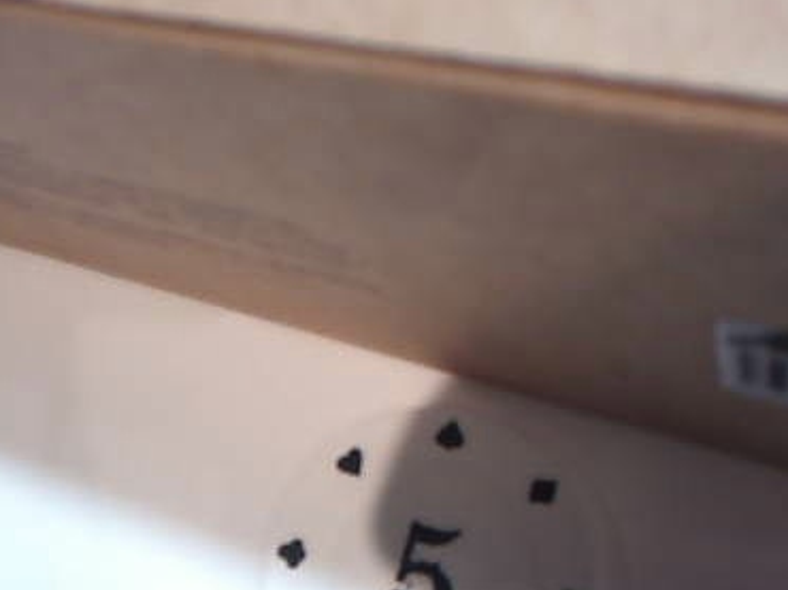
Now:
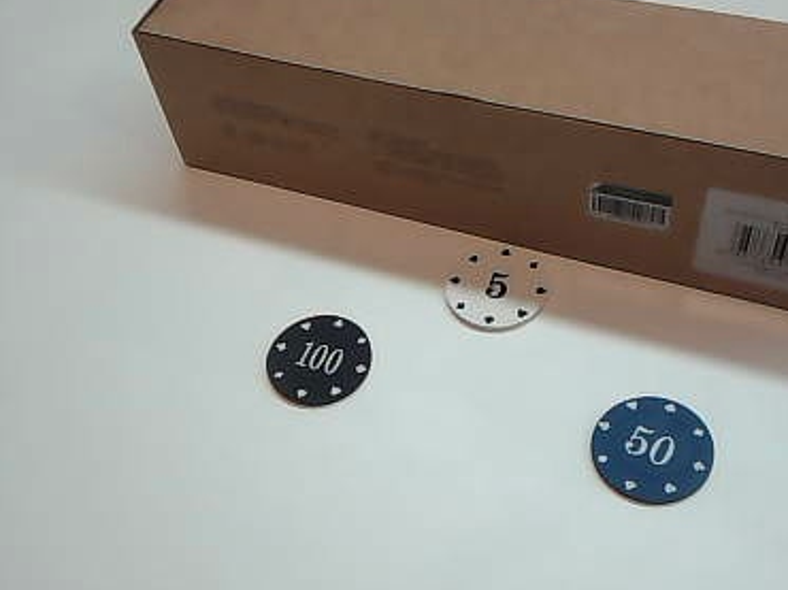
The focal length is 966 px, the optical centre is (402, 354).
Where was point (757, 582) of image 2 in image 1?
out of view
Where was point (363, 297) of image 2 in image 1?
out of view
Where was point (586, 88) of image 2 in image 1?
out of view
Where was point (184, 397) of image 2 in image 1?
out of view
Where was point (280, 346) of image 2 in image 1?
out of view
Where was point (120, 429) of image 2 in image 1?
out of view
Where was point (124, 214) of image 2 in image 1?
out of view
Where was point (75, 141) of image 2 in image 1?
out of view
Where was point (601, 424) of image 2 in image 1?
out of view
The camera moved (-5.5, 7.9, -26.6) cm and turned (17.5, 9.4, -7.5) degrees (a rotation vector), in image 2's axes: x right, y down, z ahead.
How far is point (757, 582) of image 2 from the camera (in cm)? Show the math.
Match in image 1: out of view, so can't triangulate
Depth ≈ 28.6 cm
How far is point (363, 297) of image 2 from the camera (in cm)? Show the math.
Match in image 1: out of view, so can't triangulate
Depth ≈ 36.4 cm
